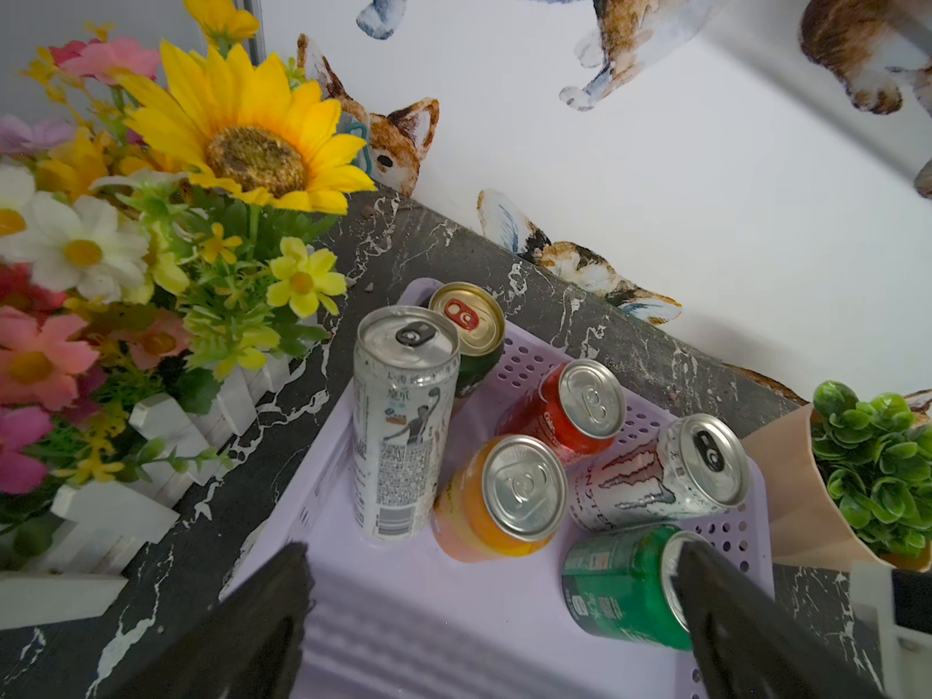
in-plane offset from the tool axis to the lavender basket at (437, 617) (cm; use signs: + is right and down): -4, +18
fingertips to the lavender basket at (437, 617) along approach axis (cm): 9
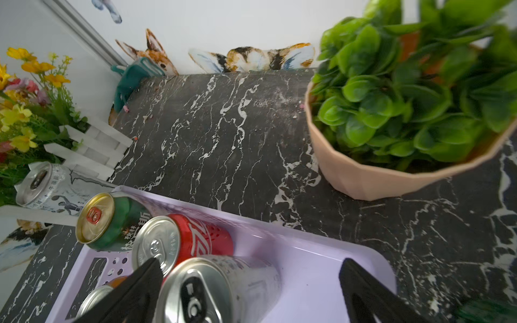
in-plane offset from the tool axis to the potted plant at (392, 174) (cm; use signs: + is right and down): +10, -3
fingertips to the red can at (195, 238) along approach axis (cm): 7
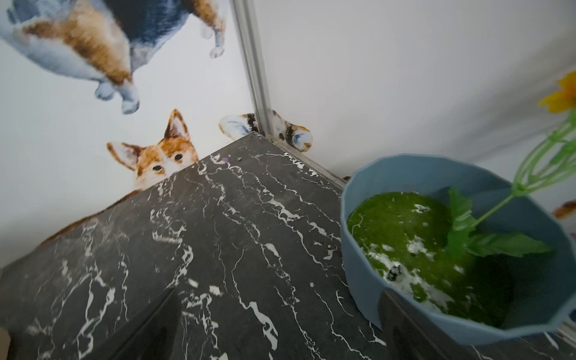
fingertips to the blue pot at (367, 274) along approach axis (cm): 3
